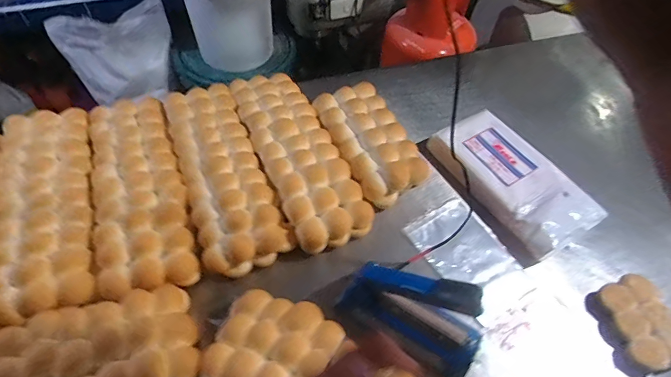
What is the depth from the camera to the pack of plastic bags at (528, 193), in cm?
78.5
